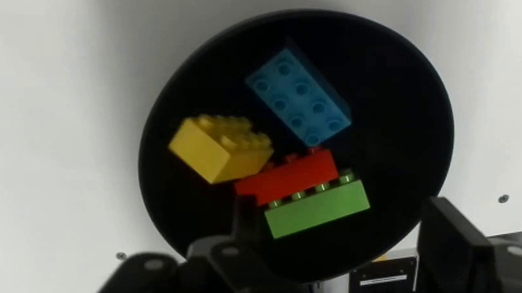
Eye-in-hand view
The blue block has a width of 0.032 m.
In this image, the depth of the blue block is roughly 0.261 m.
